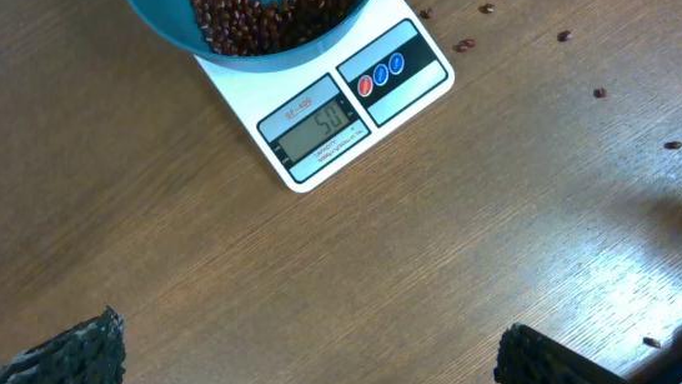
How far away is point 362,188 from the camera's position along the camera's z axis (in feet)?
1.044

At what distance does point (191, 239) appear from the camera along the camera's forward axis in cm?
31.0

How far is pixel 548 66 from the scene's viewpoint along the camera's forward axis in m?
0.332

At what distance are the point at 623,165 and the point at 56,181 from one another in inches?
17.66

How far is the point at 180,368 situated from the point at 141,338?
0.038 m

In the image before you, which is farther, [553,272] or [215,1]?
[553,272]

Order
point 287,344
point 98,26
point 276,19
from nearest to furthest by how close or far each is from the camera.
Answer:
1. point 276,19
2. point 287,344
3. point 98,26

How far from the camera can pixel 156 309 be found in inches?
11.96

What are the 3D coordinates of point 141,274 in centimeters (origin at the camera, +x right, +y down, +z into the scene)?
(-15.6, 6.4, 30.6)

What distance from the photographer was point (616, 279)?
31.5 centimetres

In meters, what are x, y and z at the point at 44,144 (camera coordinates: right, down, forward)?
(-0.243, -0.039, 0.316)

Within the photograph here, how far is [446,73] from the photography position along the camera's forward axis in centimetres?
31.3

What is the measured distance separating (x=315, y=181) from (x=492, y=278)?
0.153 meters

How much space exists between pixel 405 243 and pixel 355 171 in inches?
2.64

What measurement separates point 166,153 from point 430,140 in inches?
8.25

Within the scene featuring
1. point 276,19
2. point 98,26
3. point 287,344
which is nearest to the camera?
point 276,19

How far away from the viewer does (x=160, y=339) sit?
0.989 ft

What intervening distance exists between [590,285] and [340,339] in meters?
0.193

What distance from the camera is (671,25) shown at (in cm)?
33.8

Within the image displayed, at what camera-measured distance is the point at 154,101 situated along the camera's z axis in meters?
0.322

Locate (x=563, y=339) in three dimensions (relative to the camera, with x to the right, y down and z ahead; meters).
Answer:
(0.167, 0.111, 0.310)

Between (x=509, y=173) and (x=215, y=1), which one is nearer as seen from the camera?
(x=215, y=1)

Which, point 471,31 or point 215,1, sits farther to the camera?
point 471,31
